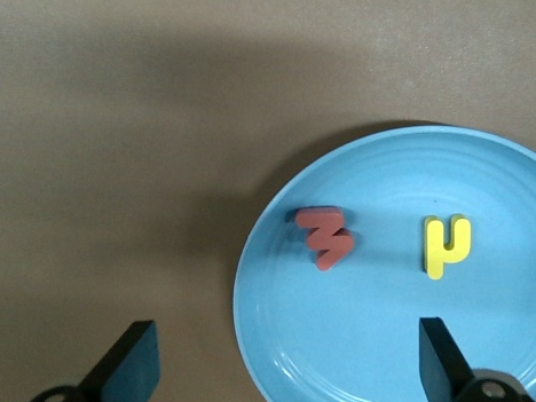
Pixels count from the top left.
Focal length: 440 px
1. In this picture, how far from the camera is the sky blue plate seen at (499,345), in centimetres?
About 25.0 centimetres.
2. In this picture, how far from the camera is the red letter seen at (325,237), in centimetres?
About 23.4 centimetres.
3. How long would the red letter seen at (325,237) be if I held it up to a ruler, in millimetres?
About 32 millimetres.
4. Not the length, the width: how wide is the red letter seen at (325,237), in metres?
About 0.022 metres.
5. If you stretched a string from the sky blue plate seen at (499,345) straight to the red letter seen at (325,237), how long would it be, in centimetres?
About 12.0 centimetres.
